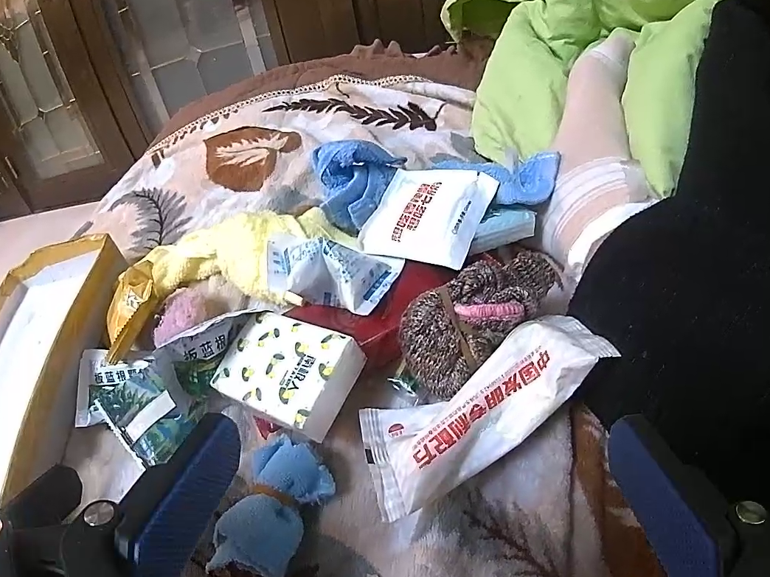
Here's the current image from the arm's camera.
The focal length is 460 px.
1. Spin the picture half a turn in its own plane. Which side of the brown knitted sock at (469, 326) is the pale sock at (587, 193) on then, right or left?
left
2. If this photo were flipped upside down, would the brown knitted sock at (469, 326) appear below the pale sock at (587, 193)?
no
3. Which direction, right or left, would you tug the pale sock at (587, 193) to get it farther from the middle of the image?
right
